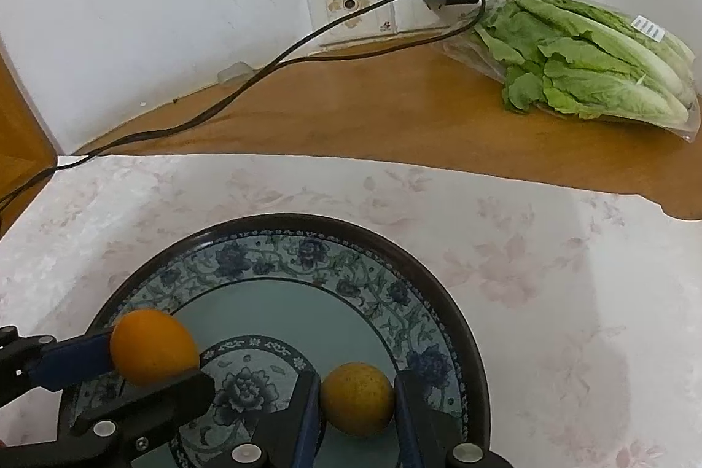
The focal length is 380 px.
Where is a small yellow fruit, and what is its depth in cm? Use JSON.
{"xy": [357, 392], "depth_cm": 11.1}
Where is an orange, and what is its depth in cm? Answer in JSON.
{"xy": [152, 347], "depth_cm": 12.3}
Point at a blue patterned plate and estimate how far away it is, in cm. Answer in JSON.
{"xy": [282, 295], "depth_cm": 16.1}
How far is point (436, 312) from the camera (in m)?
0.14
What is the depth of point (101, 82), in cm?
29.6
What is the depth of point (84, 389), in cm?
13.4
